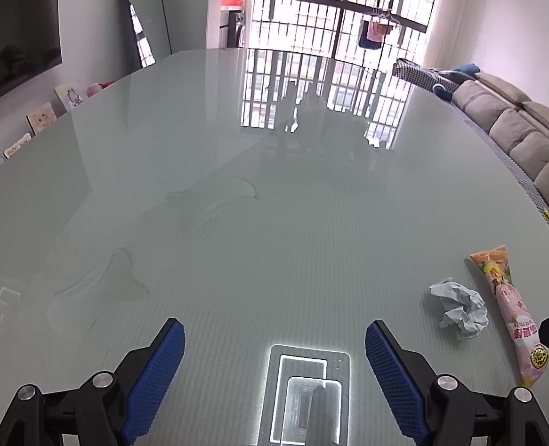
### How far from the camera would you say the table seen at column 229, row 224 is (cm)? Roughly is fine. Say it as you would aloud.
twenty-two centimetres

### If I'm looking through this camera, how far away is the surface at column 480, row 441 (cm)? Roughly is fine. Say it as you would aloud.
eleven centimetres

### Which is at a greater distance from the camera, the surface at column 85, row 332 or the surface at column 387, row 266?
the surface at column 387, row 266

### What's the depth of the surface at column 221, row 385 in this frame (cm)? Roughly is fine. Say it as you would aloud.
thirteen centimetres

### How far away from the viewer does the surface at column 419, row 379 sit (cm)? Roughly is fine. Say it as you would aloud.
seven centimetres

